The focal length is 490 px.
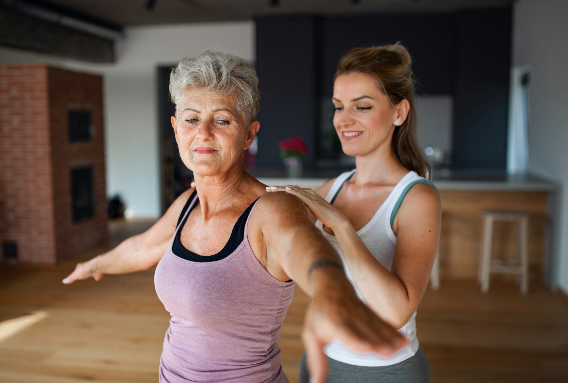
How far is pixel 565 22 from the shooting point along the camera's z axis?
448 cm

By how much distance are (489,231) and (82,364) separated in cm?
363

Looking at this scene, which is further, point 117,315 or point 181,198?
point 117,315

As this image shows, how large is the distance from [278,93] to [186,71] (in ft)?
20.2

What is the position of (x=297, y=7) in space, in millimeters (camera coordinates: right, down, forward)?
(180, -2540, 6697)

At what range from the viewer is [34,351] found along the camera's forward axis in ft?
11.0

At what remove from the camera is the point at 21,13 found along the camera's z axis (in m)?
5.96

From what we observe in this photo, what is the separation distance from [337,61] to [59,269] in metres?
4.74

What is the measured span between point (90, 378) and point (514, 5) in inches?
260

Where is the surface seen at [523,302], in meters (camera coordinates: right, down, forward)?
(2.11, 0.98, 4.29)

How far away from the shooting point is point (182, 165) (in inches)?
357

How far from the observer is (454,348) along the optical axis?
3.37 metres

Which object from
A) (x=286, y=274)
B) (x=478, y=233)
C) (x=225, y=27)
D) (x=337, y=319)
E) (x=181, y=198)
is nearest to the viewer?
(x=337, y=319)

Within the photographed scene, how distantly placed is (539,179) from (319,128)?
3256 mm

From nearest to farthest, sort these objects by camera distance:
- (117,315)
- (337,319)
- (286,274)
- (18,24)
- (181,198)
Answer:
(337,319)
(286,274)
(181,198)
(117,315)
(18,24)

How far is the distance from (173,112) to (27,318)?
500cm

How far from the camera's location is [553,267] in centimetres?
462

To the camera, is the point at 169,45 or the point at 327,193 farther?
the point at 169,45

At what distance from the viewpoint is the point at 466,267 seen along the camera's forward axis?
5003 millimetres

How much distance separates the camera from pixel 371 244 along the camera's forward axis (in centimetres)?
143

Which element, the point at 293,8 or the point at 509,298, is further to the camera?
the point at 293,8

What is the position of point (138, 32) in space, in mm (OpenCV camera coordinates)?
(-2461, -2689, 8185)

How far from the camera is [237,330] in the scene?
120 centimetres
